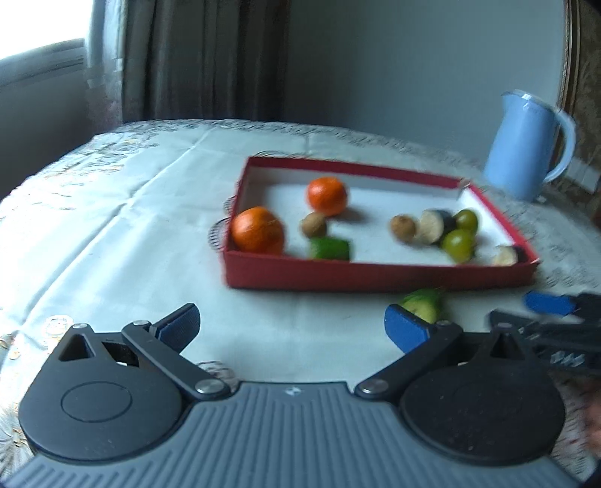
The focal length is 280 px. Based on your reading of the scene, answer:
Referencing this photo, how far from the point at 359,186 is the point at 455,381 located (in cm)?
31.9

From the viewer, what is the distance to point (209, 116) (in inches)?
35.16

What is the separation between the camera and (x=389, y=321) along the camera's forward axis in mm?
132

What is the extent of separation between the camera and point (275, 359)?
15.6 centimetres

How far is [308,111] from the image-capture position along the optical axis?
49.06 inches

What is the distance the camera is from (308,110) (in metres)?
1.24

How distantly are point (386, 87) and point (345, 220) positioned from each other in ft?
3.46

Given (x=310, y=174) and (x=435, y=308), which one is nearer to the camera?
(x=435, y=308)

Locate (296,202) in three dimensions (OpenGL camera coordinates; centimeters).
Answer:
(0.4, 4.0, -31.0)

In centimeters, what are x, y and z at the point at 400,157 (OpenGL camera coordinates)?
(21.4, 16.2, -51.9)

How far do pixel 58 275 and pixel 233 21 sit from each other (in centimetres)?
99.7

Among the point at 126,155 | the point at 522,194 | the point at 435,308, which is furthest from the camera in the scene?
the point at 522,194

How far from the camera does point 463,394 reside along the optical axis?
0.164 feet

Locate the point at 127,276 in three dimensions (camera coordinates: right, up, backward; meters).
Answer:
(-0.132, -0.030, -0.194)

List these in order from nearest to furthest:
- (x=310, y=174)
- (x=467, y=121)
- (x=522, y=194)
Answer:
(x=310, y=174), (x=522, y=194), (x=467, y=121)

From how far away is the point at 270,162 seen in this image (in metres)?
0.33

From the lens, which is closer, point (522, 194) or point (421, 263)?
point (421, 263)

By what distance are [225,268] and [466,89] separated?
1.25m

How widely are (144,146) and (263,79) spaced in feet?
2.95

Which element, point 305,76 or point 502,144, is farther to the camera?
point 305,76

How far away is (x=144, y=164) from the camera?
37.5cm

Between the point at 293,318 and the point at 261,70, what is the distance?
1.24 metres

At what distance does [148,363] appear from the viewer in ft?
0.24
